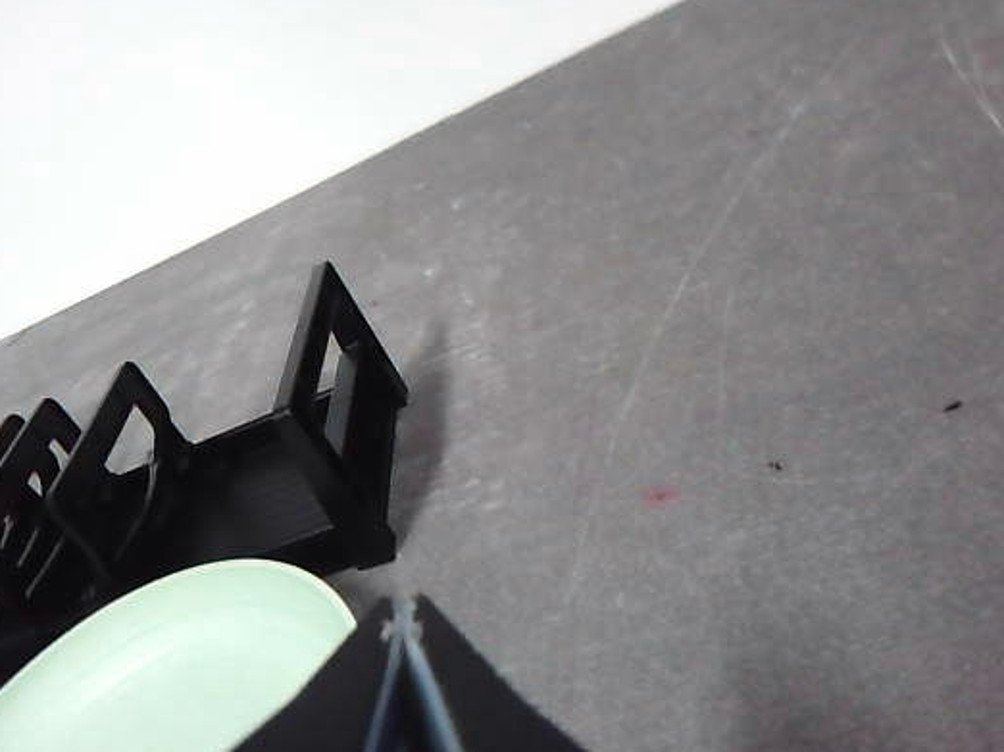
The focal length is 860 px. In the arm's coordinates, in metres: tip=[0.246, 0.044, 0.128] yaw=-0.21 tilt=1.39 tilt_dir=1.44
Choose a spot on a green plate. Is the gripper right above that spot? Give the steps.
Green plate: pixel (141, 695)
Spot straight below the gripper: below the picture
Offset right in the picture ≈ -0.164 m
Offset up in the picture ≈ 0.136 m
Picture right, in the arm's axes = (cos(yaw), sin(yaw)) = (cos(-0.21), sin(-0.21)) = (0.978, -0.208)
Picture up, in the arm's axes = (-sin(yaw), cos(yaw)) = (0.208, 0.978)
Move = offset right * picture right + offset up * picture up = -0.164 * (0.978, -0.208) + 0.136 * (0.208, 0.978) = (-0.132, 0.167) m
Goal = tip + move = (0.246, 0.044) + (-0.132, 0.167) = (0.114, 0.211) m
Length of the move = sqrt((-0.132)^2 + 0.167^2) = 0.213 m
Lined up (within 0.02 m)? 0.213 >= 0.02, so no
